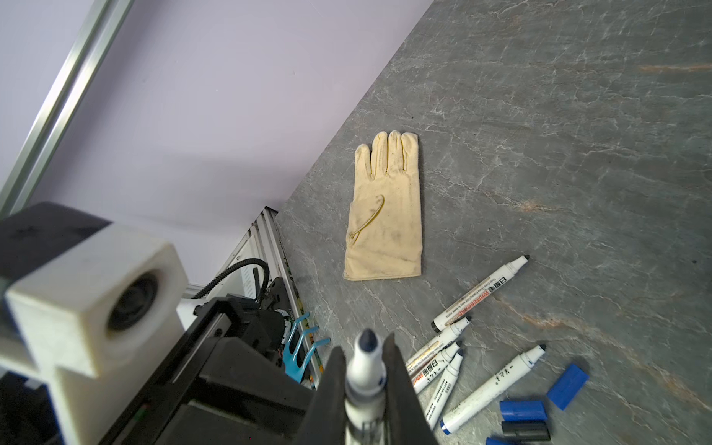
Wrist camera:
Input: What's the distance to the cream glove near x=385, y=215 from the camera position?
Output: approximately 39.9 centimetres
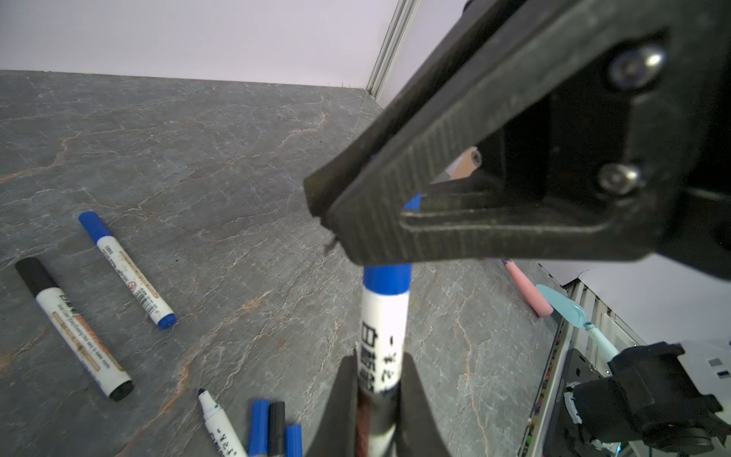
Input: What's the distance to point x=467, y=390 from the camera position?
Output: approximately 31.1 centimetres
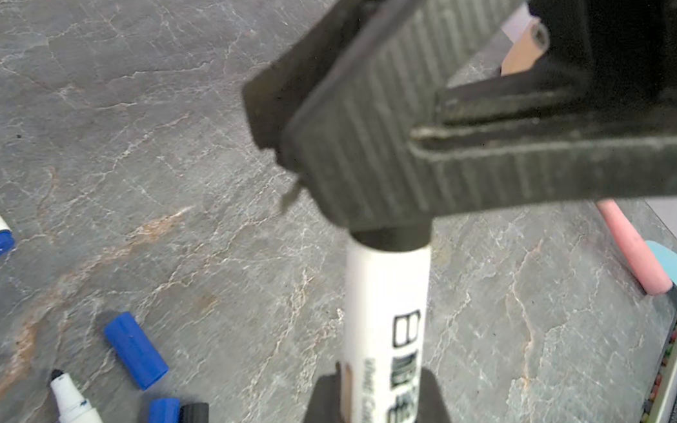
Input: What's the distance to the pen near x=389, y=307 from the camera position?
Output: approximately 6.9 centimetres
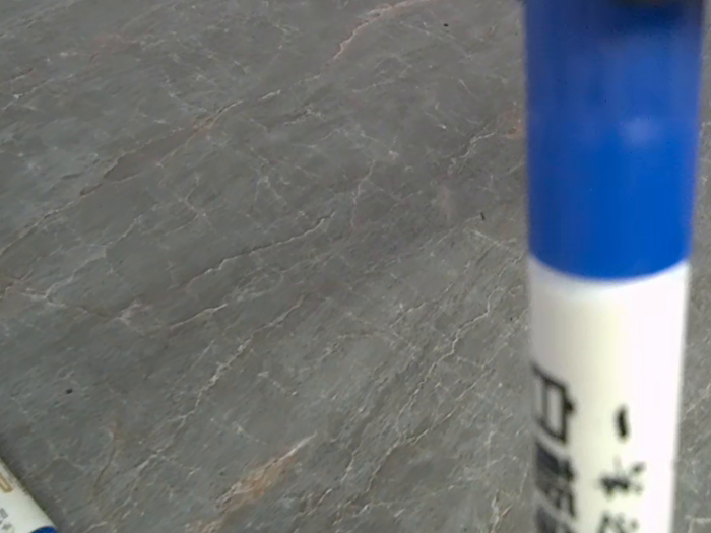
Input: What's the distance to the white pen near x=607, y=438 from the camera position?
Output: approximately 5.2 centimetres
